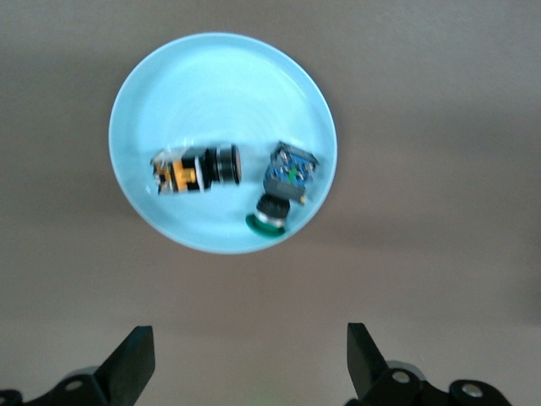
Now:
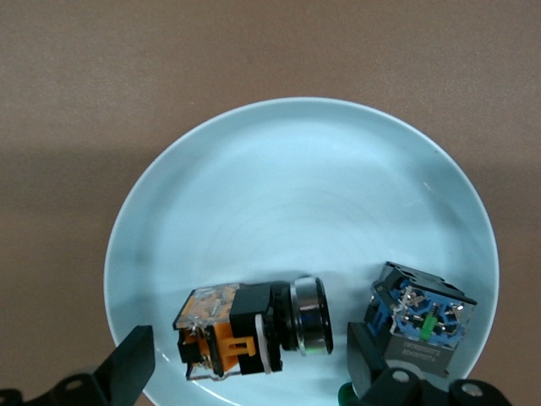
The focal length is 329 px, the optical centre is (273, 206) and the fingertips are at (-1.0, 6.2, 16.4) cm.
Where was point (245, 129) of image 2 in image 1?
[194, 50]
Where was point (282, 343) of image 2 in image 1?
[212, 179]
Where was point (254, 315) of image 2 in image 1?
[194, 156]
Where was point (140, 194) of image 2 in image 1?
[128, 87]
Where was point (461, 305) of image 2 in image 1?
[311, 165]
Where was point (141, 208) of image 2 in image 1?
[130, 94]
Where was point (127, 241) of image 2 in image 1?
[121, 116]
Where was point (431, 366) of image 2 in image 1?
[293, 197]
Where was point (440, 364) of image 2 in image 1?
[298, 197]
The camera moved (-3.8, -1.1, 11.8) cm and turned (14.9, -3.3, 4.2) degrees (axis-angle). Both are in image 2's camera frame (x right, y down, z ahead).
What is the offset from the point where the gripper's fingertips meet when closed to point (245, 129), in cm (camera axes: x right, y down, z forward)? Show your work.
Match in image 1: (194, 50)
Lens distortion: small, but there's too little parallax to triangulate reliably
Depth by eye: about 14.9 cm
Right of the camera = (x - centre x) * depth / focal length = (245 - 273) * 14.9 / 329 = -1.3 cm
Down from the camera = (y - centre y) * depth / focal length = (129 - 206) * 14.9 / 329 = -3.5 cm
Offset = (right, down, depth) - fingertips = (-1.3, -3.5, 14.9) - (-1.0, 6.2, 16.4) = (-0.3, -9.7, -1.5) cm
Between the fingers? no
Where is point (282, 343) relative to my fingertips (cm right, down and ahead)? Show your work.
Match in image 1: (212, 179)
Lens distortion: small
Corrected for the turn = (212, 179) rotated by (-14.9, 3.3, -4.2) degrees = (232, 269)
Shift in y = 269 - 343 = -74 px
Pixels from centre = 269 - 206 = 63 px
Depth = (focal length * move down - pixels from centre * move ahead) / shift = (329 * (-1.1) - 63 * 11.8) / (-74) = (-361.9 - 743.4) / (-74) = -1105.3 / (-74) = 14.9 cm
Right of the camera = (x - centre x) * depth / focal length = (282 - 273) * 14.9 / 329 = 0.4 cm
Down from the camera = (y - centre y) * depth / focal length = (343 - 206) * 14.9 / 329 = 6.2 cm
Offset = (right, down, depth) - fingertips = (0.4, 6.2, 14.9) - (-1.0, 6.2, 16.4) = (1.4, 0.0, -1.5) cm
Between the fingers? yes
